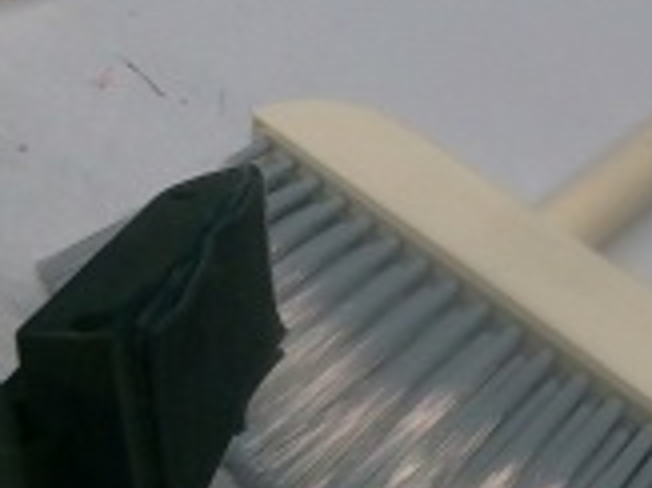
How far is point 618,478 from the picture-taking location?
0.578 feet

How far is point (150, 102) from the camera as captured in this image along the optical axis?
0.275m

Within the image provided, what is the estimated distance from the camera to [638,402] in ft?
0.608

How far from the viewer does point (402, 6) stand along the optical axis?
339 mm

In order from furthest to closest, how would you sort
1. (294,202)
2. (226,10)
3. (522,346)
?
(226,10) > (294,202) > (522,346)

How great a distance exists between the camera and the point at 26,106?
267 mm

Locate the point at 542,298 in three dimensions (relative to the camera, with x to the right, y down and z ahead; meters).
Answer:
(0.051, 0.013, 0.202)

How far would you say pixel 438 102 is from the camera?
0.294 m

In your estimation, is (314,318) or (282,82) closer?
(314,318)

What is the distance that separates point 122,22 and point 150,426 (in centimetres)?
25.4

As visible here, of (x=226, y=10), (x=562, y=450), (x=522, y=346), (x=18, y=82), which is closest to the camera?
(x=562, y=450)

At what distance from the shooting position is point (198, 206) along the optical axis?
9.1 centimetres

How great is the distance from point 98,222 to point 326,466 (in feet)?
0.315

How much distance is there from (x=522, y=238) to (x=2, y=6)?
19.2cm

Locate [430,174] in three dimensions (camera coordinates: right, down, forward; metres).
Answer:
(0.028, -0.019, 0.231)

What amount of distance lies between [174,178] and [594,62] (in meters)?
0.173

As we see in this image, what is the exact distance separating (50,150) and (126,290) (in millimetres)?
190

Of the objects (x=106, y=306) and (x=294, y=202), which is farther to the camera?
(x=294, y=202)

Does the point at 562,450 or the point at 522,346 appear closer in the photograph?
the point at 562,450

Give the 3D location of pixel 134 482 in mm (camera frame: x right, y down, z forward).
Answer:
(-14, 18, 72)

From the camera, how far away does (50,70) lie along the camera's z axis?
0.281m

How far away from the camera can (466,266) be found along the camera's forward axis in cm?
20.9

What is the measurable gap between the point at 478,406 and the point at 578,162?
120 mm
